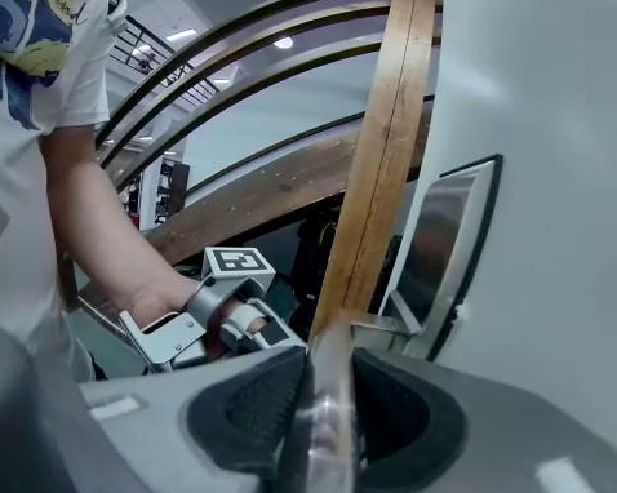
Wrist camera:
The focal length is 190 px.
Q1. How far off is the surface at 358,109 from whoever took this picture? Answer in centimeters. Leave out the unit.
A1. 166.5

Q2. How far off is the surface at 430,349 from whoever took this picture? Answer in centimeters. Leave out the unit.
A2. 9.9

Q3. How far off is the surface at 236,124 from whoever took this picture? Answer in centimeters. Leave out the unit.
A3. 194.0

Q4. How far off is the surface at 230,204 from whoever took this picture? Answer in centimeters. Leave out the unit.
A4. 68.6

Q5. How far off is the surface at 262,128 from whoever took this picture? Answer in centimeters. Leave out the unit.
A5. 188.2

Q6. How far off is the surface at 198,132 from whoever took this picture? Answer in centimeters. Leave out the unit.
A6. 206.7

